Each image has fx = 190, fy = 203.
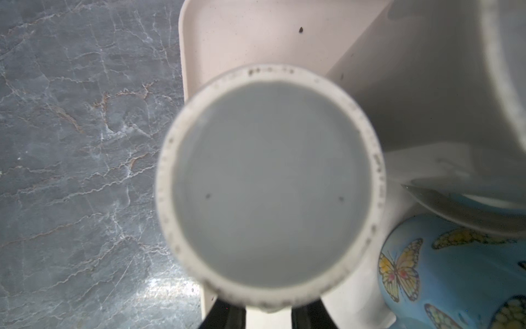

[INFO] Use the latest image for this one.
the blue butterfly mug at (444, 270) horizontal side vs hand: right
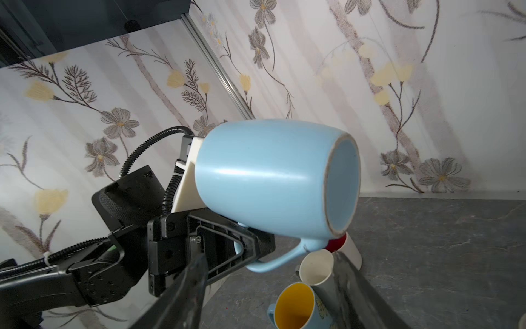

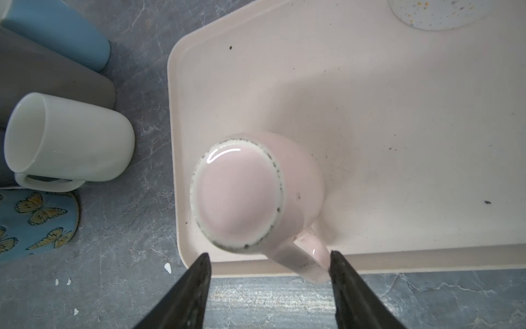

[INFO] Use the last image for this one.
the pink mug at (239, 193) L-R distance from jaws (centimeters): left 1.3
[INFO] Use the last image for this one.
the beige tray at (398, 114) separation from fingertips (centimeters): 15.8
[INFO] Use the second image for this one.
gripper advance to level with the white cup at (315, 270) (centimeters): 20.0
